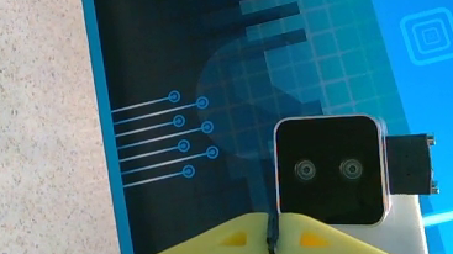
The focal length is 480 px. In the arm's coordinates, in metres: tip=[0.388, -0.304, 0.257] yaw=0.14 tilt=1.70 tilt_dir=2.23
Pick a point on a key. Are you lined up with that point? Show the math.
Key: at (269, 243)
Going straight down, the gripper lands: left of the picture
Gap right in the picture: about -0.004 m
Gap up in the picture: about -0.018 m
Picture right, in the arm's axes = (cos(yaw), sin(yaw)) = (cos(0.14), sin(0.14)) = (0.990, 0.140)
Picture up, in the arm's axes = (-sin(yaw), cos(yaw)) = (-0.140, 0.990)
Move = gap right * picture right + gap up * picture up = -0.004 * (0.990, 0.140) + (-0.018) * (-0.140, 0.990) = (-0.001, -0.018) m
New position = tip + move = (0.388, -0.304) + (-0.001, -0.018) = (0.387, -0.322) m
Distance to move = sqrt((-0.001)^2 + (-0.018)^2) = 0.018 m
Lined up (within 0.02 m)? 0.018 < 0.02, so yes
